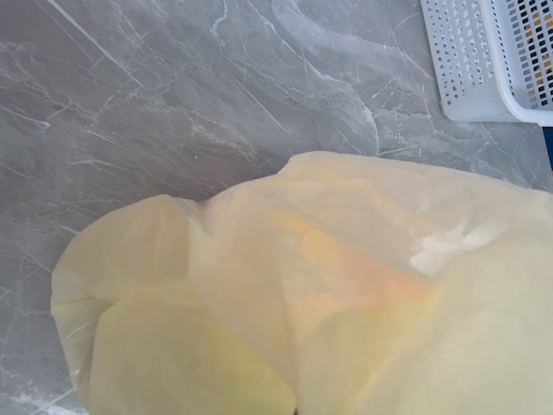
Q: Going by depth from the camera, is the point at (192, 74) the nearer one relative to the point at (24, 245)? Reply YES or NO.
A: NO
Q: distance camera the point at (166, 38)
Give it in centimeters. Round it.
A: Somewhere near 32 centimeters.
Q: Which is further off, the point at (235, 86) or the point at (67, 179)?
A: Looks like the point at (235, 86).
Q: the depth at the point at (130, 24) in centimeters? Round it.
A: Roughly 31 centimeters.
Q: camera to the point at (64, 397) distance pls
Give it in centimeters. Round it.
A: The point at (64, 397) sits about 25 centimeters away.
